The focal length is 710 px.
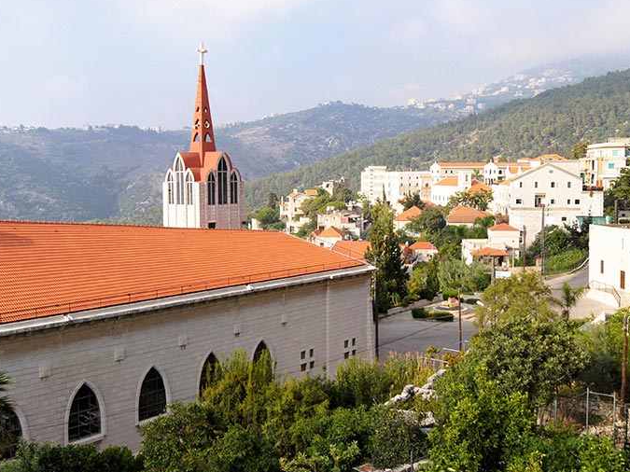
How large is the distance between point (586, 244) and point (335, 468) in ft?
196

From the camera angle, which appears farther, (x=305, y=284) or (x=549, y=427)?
(x=305, y=284)

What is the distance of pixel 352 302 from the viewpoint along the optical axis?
28294 millimetres

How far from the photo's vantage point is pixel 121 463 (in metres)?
17.3

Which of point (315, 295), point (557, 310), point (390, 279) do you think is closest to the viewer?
point (315, 295)

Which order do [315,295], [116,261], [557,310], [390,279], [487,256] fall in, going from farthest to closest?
[487,256] > [390,279] > [557,310] > [315,295] > [116,261]

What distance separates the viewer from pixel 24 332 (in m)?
18.0

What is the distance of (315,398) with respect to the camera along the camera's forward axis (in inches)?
815

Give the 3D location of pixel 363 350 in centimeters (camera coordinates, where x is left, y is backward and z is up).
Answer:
(-200, -2894, -463)

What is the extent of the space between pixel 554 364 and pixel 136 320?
1197 cm

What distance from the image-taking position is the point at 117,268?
22015mm

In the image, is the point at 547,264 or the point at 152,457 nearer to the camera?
the point at 152,457

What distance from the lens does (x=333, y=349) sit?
27.4m

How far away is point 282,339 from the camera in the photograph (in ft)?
82.5

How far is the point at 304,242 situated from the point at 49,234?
9.88m

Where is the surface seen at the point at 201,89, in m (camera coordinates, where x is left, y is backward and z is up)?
(5.98, -37.92, 7.79)

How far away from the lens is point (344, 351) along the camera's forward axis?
28087 mm

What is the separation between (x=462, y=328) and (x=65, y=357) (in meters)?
28.2

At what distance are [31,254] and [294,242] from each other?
10.5 metres

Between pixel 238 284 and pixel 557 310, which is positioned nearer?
pixel 238 284

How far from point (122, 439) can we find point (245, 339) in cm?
514

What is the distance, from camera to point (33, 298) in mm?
19001

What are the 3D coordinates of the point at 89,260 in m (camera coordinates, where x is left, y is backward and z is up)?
(6.79, -21.94, -0.74)
